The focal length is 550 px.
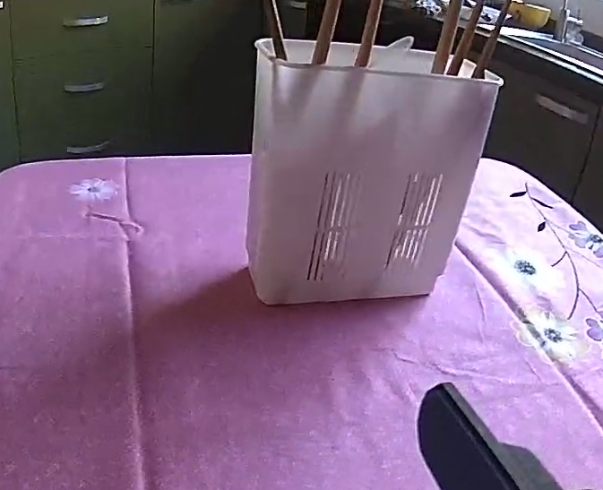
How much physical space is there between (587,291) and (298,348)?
0.877 ft

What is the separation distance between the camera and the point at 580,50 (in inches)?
51.66

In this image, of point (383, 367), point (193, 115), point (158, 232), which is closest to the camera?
point (383, 367)

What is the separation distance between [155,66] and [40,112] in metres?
0.414

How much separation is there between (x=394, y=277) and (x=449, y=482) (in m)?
0.272

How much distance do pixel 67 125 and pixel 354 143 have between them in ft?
5.332

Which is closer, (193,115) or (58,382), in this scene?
(58,382)

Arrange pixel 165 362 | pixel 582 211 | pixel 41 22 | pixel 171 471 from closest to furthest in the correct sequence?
1. pixel 171 471
2. pixel 165 362
3. pixel 582 211
4. pixel 41 22

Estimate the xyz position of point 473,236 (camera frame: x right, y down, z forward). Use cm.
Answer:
(15.3, -0.7, 47.3)

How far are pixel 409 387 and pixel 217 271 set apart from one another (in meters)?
0.153

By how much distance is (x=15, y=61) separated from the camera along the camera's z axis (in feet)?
4.821

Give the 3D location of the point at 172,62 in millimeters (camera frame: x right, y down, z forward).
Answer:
(-421, -622, 1758)

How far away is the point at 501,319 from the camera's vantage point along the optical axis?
1.235ft

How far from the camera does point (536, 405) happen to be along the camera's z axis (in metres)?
0.308

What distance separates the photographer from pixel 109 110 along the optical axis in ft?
5.683

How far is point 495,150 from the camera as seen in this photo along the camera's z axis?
1143 mm

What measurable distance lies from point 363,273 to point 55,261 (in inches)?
8.33

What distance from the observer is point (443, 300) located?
38.7 centimetres

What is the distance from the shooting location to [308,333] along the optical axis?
338 mm

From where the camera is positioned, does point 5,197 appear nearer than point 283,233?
No

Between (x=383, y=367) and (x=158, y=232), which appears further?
(x=158, y=232)

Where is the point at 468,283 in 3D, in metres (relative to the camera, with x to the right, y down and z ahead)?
(0.129, 0.029, 0.409)

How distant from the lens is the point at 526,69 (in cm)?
101.7
